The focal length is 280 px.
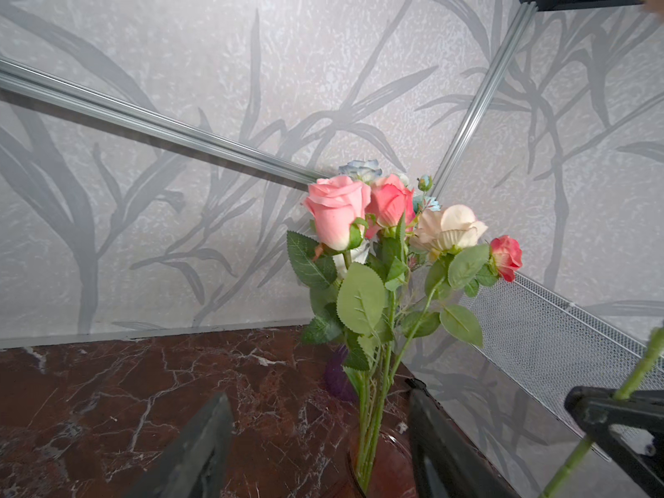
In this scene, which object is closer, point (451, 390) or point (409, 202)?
point (409, 202)

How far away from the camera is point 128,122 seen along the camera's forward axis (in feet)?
1.26

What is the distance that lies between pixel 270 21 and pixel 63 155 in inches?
14.73

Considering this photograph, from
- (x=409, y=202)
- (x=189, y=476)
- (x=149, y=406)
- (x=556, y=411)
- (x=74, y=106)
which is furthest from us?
(x=556, y=411)

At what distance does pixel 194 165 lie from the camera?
0.49 metres

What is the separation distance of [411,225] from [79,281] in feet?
1.85

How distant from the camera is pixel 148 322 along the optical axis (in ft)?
1.89

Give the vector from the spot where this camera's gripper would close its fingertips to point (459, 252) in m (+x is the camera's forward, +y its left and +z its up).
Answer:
(0.241, -0.154, 0.047)

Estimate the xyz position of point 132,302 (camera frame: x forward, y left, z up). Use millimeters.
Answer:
(540, 403, -101)

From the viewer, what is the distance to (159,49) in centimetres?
39.6

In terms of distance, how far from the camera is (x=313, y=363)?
68.5cm

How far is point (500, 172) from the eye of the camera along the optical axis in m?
0.78

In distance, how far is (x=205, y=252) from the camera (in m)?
0.58

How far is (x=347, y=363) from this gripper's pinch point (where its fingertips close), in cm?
15.8

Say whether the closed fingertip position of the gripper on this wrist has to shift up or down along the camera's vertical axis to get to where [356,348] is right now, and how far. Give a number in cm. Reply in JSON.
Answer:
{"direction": "down", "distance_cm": 2.9}

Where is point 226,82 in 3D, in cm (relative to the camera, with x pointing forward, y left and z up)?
(46.3, 18.0, 26.3)

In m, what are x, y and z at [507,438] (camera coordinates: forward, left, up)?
(0.709, -0.430, -0.435)

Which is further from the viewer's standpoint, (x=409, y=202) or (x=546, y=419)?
(x=546, y=419)

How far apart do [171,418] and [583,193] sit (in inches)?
36.59

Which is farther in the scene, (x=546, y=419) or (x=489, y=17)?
(x=489, y=17)

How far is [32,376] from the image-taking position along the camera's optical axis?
1.313ft

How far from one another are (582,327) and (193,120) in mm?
847

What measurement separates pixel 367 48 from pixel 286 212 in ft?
1.19

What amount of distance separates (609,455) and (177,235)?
604 mm

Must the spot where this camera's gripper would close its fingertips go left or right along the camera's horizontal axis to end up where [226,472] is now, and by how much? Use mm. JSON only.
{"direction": "left", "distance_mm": 153}

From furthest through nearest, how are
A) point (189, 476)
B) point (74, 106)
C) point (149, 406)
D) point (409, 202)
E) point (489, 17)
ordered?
point (489, 17) > point (149, 406) > point (74, 106) > point (409, 202) > point (189, 476)

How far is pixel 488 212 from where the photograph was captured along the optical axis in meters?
0.80
